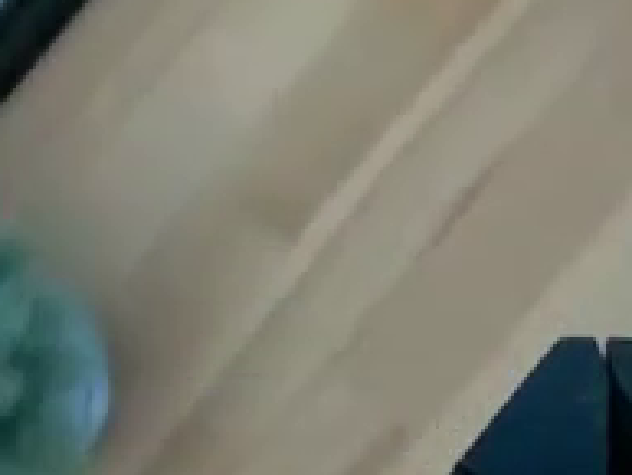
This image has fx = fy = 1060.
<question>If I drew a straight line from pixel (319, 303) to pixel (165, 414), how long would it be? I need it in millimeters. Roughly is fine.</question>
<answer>79</answer>
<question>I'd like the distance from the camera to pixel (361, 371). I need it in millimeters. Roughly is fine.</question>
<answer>427</answer>
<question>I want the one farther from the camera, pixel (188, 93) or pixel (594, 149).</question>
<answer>pixel (188, 93)</answer>
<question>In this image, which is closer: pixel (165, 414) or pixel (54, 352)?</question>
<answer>pixel (54, 352)</answer>
